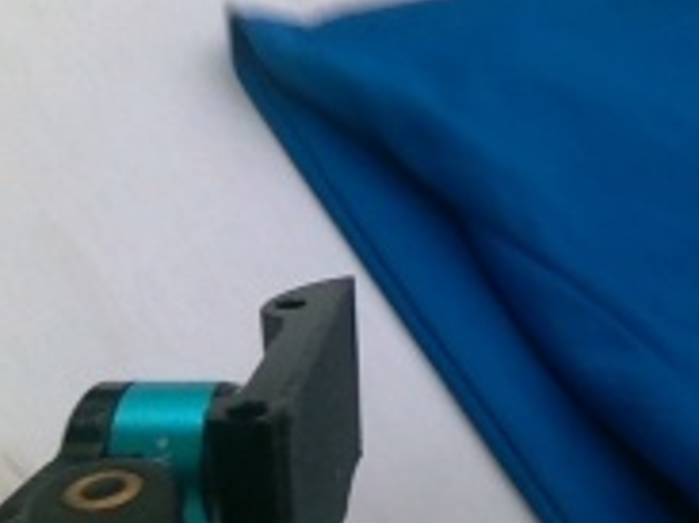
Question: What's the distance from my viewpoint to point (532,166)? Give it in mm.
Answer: 189 mm.

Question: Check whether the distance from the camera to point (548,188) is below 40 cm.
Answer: Yes.

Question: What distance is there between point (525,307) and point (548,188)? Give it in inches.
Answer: 1.4 in.

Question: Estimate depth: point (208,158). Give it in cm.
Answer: 18.3 cm.

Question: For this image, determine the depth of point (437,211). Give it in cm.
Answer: 18.0 cm.

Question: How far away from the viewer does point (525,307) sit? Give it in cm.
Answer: 16.3 cm.

